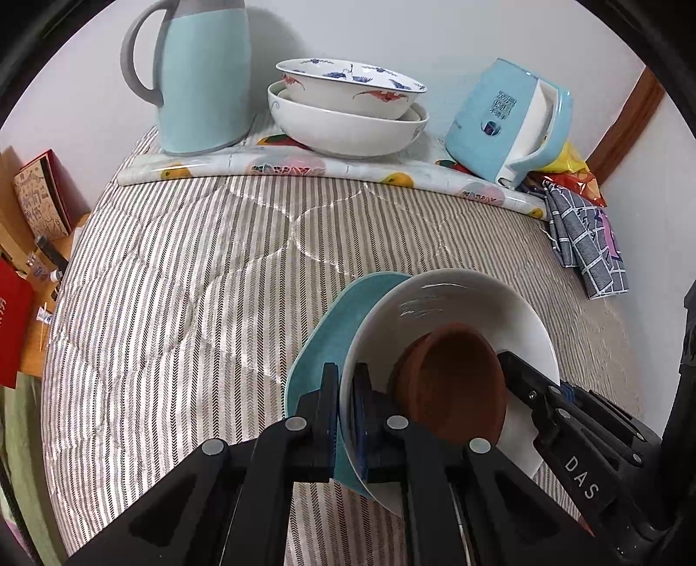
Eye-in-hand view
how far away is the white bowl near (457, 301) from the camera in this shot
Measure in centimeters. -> Estimated at 13.7 cm.
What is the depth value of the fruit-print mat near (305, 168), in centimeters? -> Approximately 25.0 cm.
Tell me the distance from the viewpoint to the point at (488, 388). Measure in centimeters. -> Estimated at 12.3 cm.
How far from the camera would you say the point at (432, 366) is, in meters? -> I'd say 0.129 m.
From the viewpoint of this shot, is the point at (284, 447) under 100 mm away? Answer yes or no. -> yes
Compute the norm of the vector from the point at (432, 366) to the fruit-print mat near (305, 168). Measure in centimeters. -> approx 22.6 cm
